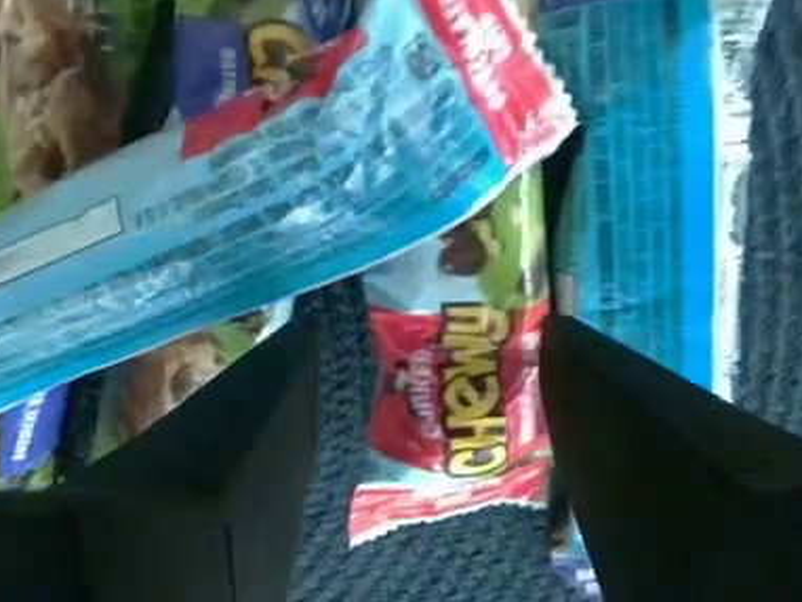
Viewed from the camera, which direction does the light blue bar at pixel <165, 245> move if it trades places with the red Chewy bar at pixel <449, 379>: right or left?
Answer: Right
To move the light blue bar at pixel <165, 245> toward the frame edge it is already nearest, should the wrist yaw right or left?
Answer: Right
